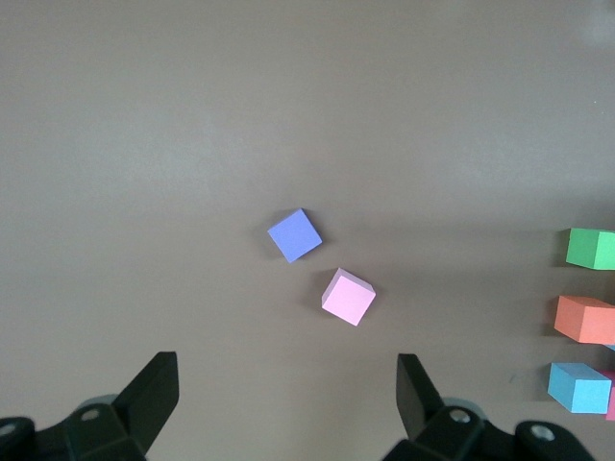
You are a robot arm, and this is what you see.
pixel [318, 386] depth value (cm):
66.1
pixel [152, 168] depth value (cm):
60.6
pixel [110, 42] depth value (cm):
57.9
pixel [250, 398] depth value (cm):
66.2
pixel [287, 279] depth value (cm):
63.5
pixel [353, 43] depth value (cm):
58.7
